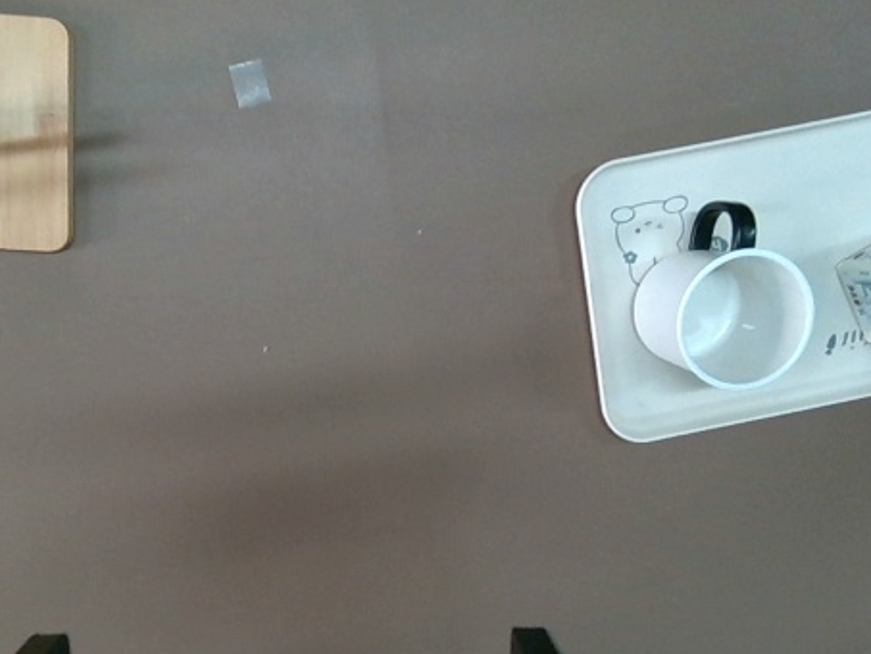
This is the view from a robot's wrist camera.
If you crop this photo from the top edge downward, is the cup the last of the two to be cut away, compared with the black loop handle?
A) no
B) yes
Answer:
B) yes
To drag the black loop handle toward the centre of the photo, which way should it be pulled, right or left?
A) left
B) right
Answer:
A) left
